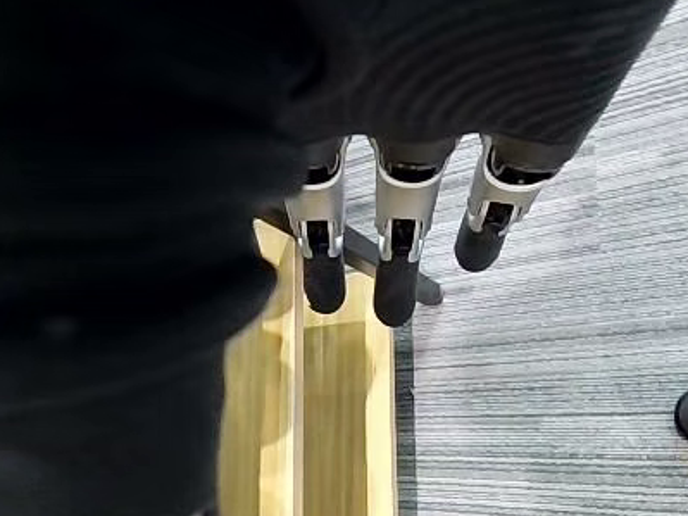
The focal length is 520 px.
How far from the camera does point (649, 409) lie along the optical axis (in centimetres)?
48.5

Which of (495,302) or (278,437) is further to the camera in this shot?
(495,302)

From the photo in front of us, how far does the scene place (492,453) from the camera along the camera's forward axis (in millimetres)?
550

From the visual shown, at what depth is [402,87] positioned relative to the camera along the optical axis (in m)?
0.068

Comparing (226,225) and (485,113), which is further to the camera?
(485,113)

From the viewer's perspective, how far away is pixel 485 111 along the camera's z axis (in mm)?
74

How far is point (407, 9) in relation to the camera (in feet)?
0.185

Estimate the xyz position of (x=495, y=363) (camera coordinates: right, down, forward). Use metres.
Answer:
(0.174, 0.120, 0.574)

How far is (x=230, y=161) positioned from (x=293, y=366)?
375 mm

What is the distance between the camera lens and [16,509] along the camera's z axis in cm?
4.6

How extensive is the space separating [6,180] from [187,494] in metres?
0.036

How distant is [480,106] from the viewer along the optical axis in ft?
0.240

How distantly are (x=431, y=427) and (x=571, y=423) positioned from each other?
0.517ft

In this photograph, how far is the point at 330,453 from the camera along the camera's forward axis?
53.1 centimetres

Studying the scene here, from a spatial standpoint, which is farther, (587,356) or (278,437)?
(587,356)

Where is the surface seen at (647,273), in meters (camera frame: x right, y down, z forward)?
(0.310, 0.016, 0.519)

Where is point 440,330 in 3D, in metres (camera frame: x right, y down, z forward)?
(0.119, 0.089, 0.620)

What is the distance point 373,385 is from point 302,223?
43.1 cm

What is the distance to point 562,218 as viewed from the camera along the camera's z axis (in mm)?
578

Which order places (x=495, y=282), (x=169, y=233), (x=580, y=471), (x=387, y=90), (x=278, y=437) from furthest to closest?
(x=495, y=282) > (x=580, y=471) > (x=278, y=437) > (x=387, y=90) > (x=169, y=233)

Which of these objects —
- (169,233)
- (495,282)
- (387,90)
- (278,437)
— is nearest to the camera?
(169,233)

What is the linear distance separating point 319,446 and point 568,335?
29.3 cm

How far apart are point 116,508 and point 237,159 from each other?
0.117 ft
